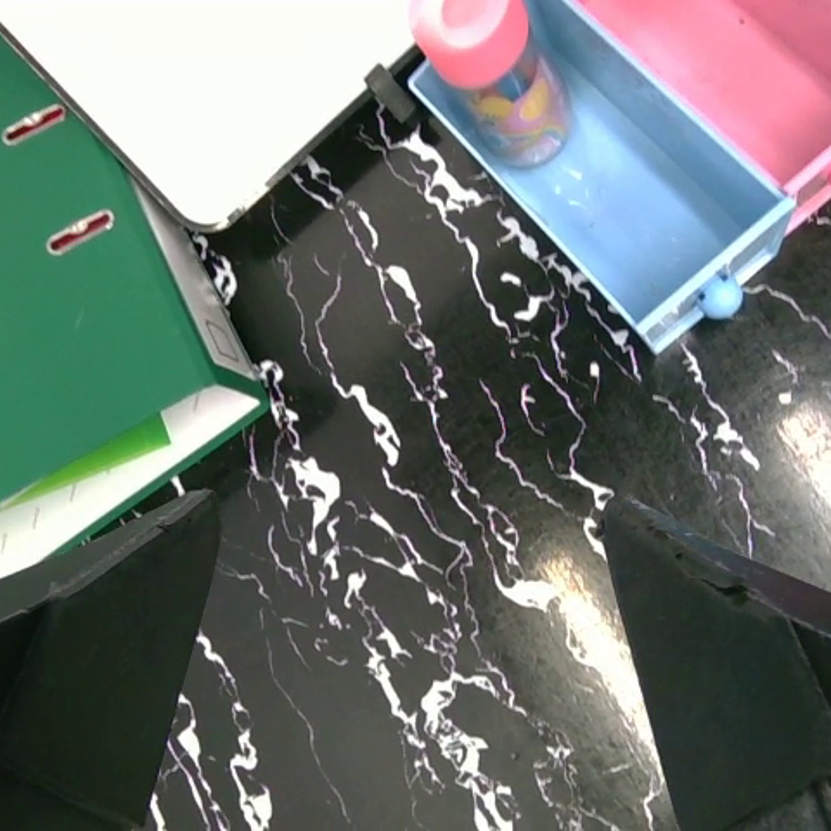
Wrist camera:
**Question:** How far left or right should I steer the arm to line up with the pink-capped cylinder? Report lengths in millimeters. Say it as you would aloud.
**Answer:** right twenty-two millimetres

**Question:** Can you tell me the distance from the gripper's fingers to the light blue bin located at (662, 215)? Report lengths in millimeters. Say it as you would aloud.
**Answer:** two hundred fifty-nine millimetres

**Question:** How far forward of the tool tip is the pink-capped cylinder, along the tool axis? Report lengths in millimeters. Say it as you would aloud.
**Answer:** one hundred eighty-nine millimetres

